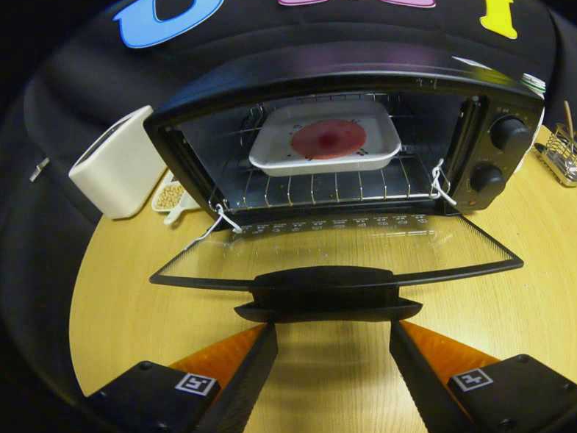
What's the depth of the toaster oven at [343, 146] in this frame? [inches] Answer in a sentence. Answer: From the lens, the toaster oven at [343, 146] is about 8.5 inches away.
Answer this for the image: the white tray at [291, 154] closer to the camera than pixel [226, 378]? True or false? Answer: False.
is pixel [399, 342] closer than 2.7 inches to the camera
True or false? Answer: False.
Given pixel [388, 181] and pixel [439, 134], return the one farther from the camera. Answer in a sentence. Answer: Between pixel [439, 134] and pixel [388, 181], the one that lies farther from the camera is pixel [388, 181].
